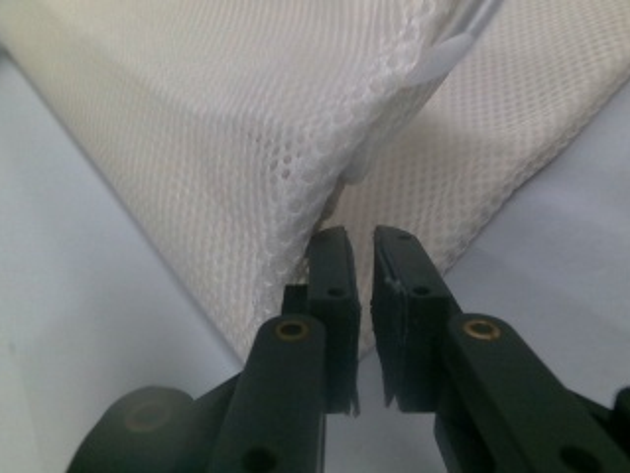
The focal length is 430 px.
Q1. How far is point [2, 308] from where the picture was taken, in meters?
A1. 0.19 m

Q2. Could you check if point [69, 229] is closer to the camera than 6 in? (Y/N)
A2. N

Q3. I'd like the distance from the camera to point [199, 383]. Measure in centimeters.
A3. 14 cm

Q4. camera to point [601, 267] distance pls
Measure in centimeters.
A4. 13 cm

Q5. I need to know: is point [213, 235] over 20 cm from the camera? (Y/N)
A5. N

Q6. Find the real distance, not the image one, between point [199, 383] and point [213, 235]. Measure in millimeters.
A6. 48 mm

